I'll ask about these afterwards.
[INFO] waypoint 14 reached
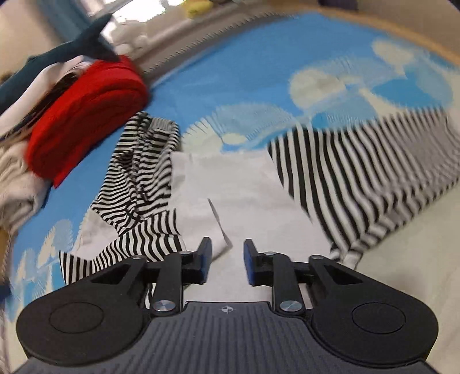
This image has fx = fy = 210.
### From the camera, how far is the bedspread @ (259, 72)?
about 52.0 centimetres

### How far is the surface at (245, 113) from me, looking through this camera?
about 43.5 centimetres

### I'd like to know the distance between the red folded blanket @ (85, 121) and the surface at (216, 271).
about 70.5 centimetres

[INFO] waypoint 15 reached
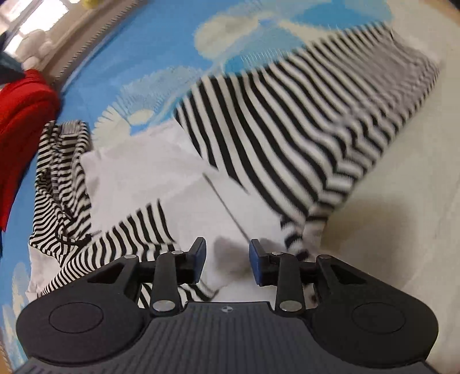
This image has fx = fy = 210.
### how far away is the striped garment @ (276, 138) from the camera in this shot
about 20.8 centimetres

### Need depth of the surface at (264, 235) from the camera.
about 18.4 centimetres

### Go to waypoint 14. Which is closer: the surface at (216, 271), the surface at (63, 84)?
the surface at (216, 271)

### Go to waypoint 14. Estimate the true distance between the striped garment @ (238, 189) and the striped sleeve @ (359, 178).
about 18.1 centimetres

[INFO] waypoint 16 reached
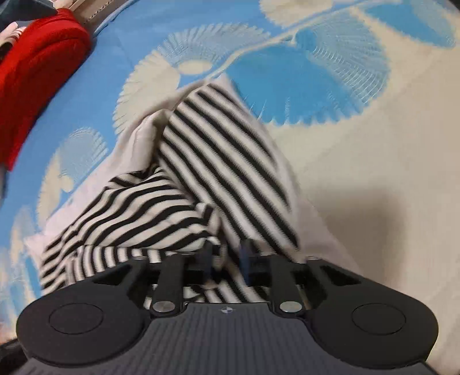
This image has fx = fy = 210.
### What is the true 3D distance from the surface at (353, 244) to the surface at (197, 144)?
about 17.6 centimetres

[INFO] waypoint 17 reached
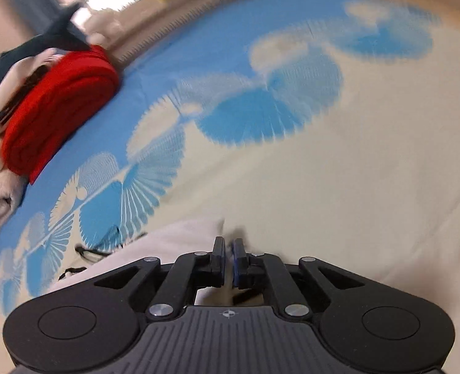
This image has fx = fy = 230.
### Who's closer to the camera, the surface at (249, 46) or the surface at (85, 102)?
the surface at (249, 46)

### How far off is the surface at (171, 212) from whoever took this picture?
about 29.3 centimetres

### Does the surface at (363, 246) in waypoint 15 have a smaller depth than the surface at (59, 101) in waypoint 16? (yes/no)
yes

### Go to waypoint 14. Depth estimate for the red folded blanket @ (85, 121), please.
about 61.9 centimetres

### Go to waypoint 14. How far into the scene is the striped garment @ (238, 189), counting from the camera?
about 33.2 centimetres

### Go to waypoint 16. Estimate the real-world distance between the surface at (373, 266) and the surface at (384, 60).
about 25.1 centimetres

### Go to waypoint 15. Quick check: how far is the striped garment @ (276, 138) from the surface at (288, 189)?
about 5.6 centimetres

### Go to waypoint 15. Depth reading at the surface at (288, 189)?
about 18.7 centimetres

